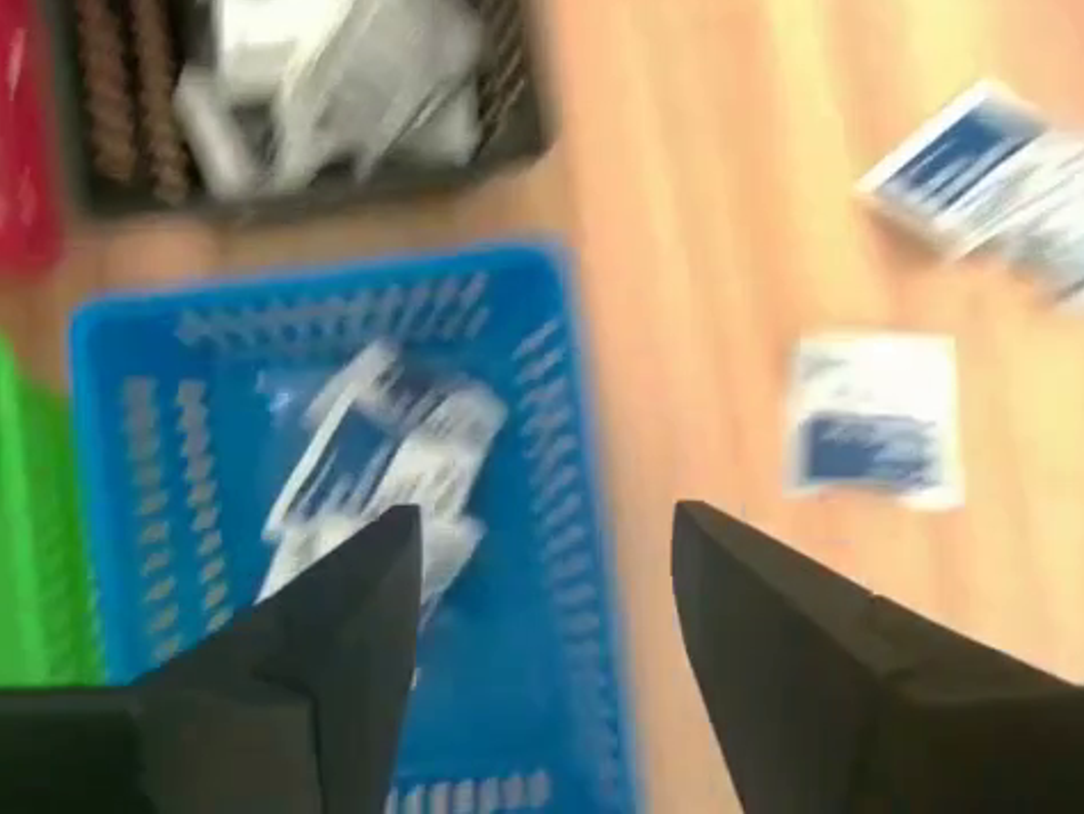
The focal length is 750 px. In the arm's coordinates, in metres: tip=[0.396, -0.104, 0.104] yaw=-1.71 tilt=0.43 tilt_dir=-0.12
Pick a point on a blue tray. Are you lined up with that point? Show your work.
Blue tray: at (517, 730)
Where the gripper would land: (527, 497)
Error right in the image ≈ -0.002 m
Error up in the image ≈ -0.069 m
Image right, in the arm's axes = (cos(yaw), sin(yaw)) = (cos(-1.71), sin(-1.71)) = (-0.139, -0.990)
Image up, in the arm's axes = (-sin(yaw), cos(yaw)) = (0.990, -0.139)
Move = error right × image right + error up × image up = -0.002 × (-0.139, -0.990) + (-0.069) × (0.990, -0.139) = (-0.068, 0.012) m
Goal = tip + move = (0.396, -0.104) + (-0.068, 0.012) = (0.328, -0.092) m
Length of the move = √((-0.068)² + 0.012²) = 0.069 m
Lined up (within 0.02 m)? 0.069 ≥ 0.02, so no
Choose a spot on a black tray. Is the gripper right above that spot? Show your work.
Black tray: at (120, 195)
Where the gripper would land: (527, 497)
Error right in the image ≈ -0.101 m
Error up in the image ≈ 0.074 m
Image right, in the arm's axes = (cos(yaw), sin(yaw)) = (cos(-1.71), sin(-1.71)) = (-0.139, -0.990)
Image up, in the arm's axes = (-sin(yaw), cos(yaw)) = (0.990, -0.139)
Move = error right × image right + error up × image up = -0.101 × (-0.139, -0.990) + 0.074 × (0.990, -0.139) = (0.087, 0.090) m
Goal = tip + move = (0.396, -0.104) + (0.087, 0.090) = (0.483, -0.014) m
Length of the move = √(0.087² + 0.090²) = 0.125 m
Lined up (within 0.02 m)? 0.125 ≥ 0.02, so no
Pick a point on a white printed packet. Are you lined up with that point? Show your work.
White printed packet: at (872, 401)
Where the gripper would land: (527, 497)
Error right in the image ≈ 0.104 m
Error up in the image ≈ 0.029 m
Image right, in the arm's axes = (cos(yaw), sin(yaw)) = (cos(-1.71), sin(-1.71)) = (-0.139, -0.990)
Image up, in the arm's axes = (-sin(yaw), cos(yaw)) = (0.990, -0.139)
Move = error right × image right + error up × image up = 0.104 × (-0.139, -0.990) + 0.029 × (0.990, -0.139) = (0.014, -0.107) m
Goal = tip + move = (0.396, -0.104) + (0.014, -0.107) = (0.410, -0.211) m
Length of the move = √(0.014² + (-0.107)²) = 0.108 m
Lined up (within 0.02 m)? 0.108 ≥ 0.02, so no
